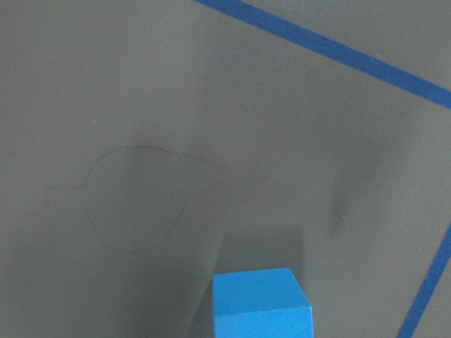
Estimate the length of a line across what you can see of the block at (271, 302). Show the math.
True span ≈ 4.9 cm
Edge pixels: (213, 302), (309, 302)
Apparent span = 309 - 213 = 96 px
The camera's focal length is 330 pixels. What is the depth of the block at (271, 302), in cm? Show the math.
Depth = focal length * true span / apparent span = 330 * 4.9 / 96 = 16.8 cm
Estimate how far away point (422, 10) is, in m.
0.20
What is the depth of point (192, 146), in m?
0.20
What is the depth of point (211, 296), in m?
0.21
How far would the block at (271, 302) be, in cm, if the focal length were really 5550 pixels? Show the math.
Depth = focal length * true span / apparent span = 5550 * 4.9 / 96 = 283.3 cm
